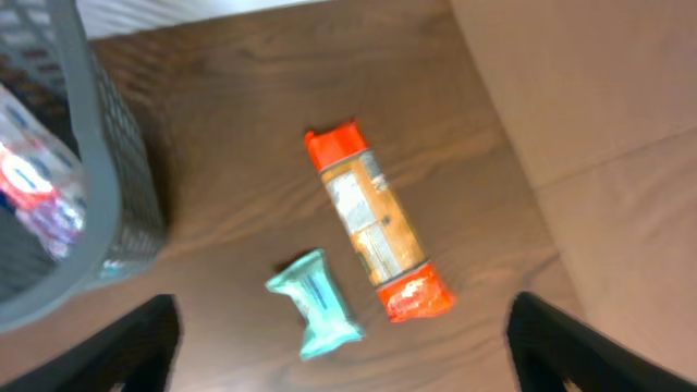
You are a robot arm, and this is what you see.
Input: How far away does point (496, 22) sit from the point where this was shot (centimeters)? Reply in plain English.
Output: Along the camera's viewing axis, point (496, 22) is 56.2 cm out.
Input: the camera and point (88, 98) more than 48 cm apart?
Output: no
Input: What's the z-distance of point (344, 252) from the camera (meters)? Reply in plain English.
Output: Seen from the camera, point (344, 252) lies at a depth of 0.513 m.
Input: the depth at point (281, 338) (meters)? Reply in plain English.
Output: The distance from the camera to point (281, 338) is 0.472 m.
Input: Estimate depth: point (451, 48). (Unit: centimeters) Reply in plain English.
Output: The camera sees point (451, 48) at a depth of 62.8 cm.
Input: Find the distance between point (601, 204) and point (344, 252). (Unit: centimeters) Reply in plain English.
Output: The distance of point (601, 204) from point (344, 252) is about 35.7 cm.
